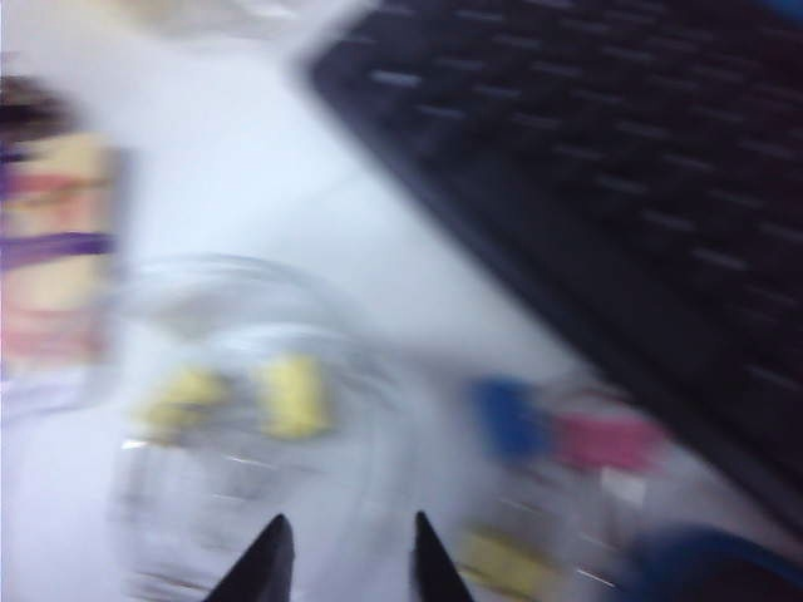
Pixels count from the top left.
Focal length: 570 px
* **sideways offset of the box at column 251, row 414 from fingertips (millimetres; use signs: + is left):** 46
* **fingertips to the box at column 251, row 414 along approach axis (millimetres):** 80
